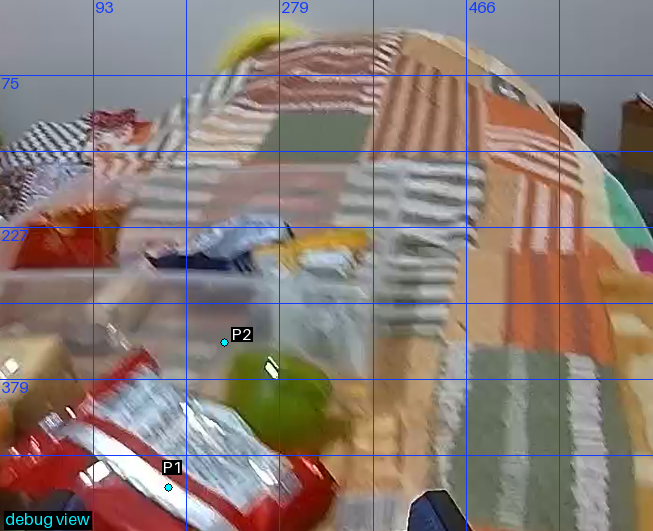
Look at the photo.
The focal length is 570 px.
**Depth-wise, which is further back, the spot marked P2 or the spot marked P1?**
The spot marked P2

